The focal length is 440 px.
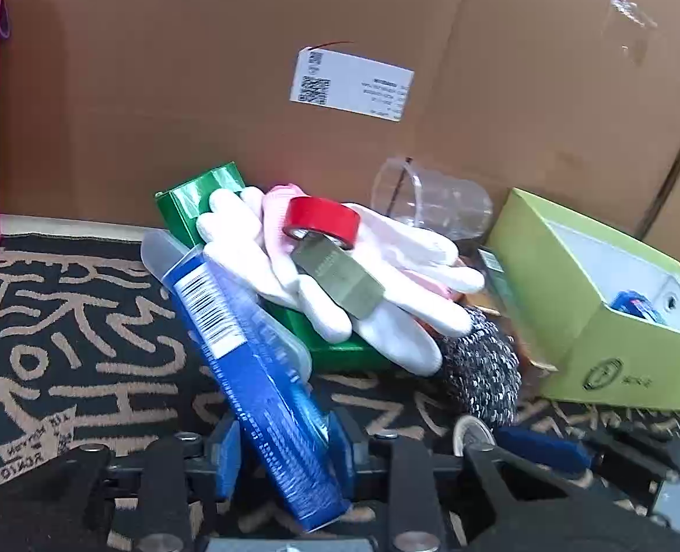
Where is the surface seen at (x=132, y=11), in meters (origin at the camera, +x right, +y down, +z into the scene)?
(-0.124, -0.171, 0.214)

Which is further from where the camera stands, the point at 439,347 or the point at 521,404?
the point at 521,404

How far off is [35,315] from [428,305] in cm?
21.7

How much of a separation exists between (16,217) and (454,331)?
32.0cm

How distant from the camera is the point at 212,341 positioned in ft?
0.41

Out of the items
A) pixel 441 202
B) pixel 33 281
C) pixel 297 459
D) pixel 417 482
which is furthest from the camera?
pixel 441 202

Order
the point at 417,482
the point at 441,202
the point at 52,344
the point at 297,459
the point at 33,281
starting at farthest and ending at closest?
the point at 441,202 > the point at 33,281 > the point at 52,344 > the point at 297,459 > the point at 417,482

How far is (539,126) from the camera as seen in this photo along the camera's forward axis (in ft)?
1.07

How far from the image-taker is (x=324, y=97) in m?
0.28

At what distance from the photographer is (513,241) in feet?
1.13

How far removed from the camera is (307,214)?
0.25 metres

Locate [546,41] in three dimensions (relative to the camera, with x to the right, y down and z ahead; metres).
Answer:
(0.167, -0.185, 0.278)

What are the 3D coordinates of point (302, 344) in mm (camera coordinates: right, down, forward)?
(-19, 36, 223)

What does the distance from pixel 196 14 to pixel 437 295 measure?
224 mm

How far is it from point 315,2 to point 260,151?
0.11m

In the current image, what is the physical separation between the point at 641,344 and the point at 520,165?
17.8cm

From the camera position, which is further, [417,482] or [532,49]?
[532,49]

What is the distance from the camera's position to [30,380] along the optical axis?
6.62 inches

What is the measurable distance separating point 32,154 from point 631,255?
564mm

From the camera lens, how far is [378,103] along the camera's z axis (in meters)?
0.29

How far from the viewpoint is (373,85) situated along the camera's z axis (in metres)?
0.28

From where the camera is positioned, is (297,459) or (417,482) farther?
(297,459)

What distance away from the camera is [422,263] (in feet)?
0.79
